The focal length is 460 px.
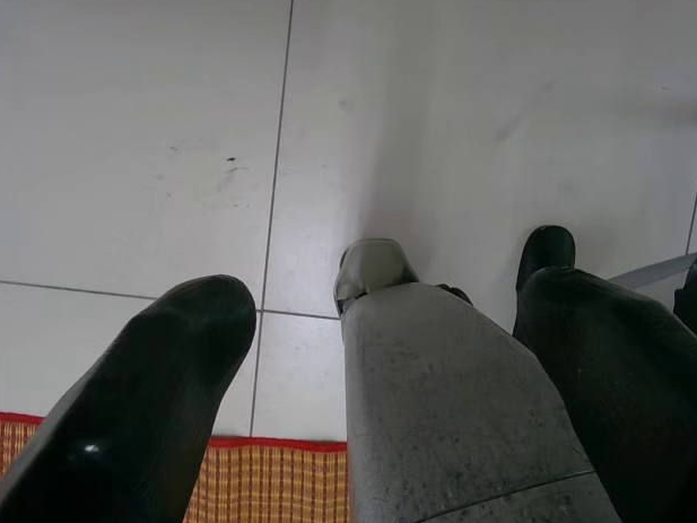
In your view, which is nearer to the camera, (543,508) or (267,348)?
(543,508)

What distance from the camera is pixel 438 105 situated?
60.9 centimetres

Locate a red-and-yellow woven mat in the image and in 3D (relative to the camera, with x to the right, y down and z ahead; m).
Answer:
(268, 486), at (-0.118, 0.332, 0.676)

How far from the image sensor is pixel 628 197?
623 millimetres

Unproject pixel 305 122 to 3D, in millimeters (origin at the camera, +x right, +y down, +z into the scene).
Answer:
(-57, -186, 614)

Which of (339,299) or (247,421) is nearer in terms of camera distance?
(339,299)

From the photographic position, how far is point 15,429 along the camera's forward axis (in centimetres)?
67.3

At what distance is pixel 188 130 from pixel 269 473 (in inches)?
19.80

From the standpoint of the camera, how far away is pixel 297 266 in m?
0.636

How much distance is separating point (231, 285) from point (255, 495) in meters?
0.682

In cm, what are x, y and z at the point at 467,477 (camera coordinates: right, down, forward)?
(2.5, 4.5, 9.5)

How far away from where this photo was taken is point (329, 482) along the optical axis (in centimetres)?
67.8

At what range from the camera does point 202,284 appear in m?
0.093

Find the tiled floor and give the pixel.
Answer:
(144,118)

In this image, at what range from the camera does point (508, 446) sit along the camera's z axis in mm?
100

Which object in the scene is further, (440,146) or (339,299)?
(440,146)

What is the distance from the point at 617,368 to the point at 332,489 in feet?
2.262

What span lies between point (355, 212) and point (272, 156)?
0.134m

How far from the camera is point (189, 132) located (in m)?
0.617
